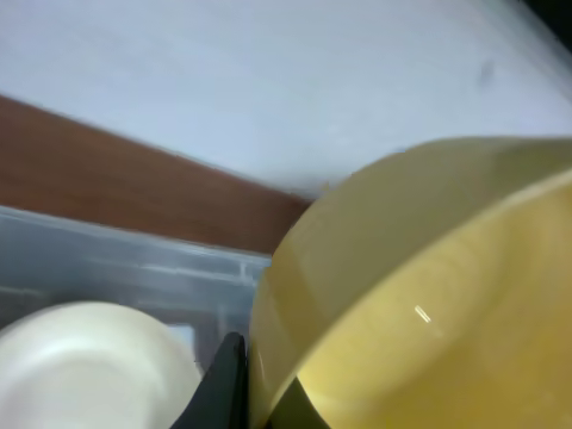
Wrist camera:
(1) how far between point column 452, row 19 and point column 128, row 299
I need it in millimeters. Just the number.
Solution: 463
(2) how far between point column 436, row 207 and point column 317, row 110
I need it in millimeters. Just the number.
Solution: 466
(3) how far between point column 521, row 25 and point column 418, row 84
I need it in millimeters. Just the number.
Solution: 116
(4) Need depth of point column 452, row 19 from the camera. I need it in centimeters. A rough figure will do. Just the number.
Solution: 43
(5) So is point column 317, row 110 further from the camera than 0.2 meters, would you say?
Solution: Yep
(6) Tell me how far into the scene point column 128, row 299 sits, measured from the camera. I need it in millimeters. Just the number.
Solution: 409
